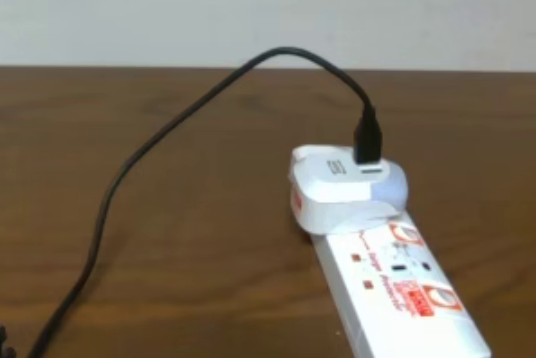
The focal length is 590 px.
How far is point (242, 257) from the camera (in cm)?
37.1
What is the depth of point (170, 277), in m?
0.350
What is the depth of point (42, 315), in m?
0.318
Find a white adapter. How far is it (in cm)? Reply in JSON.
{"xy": [421, 351], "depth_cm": 28.6}
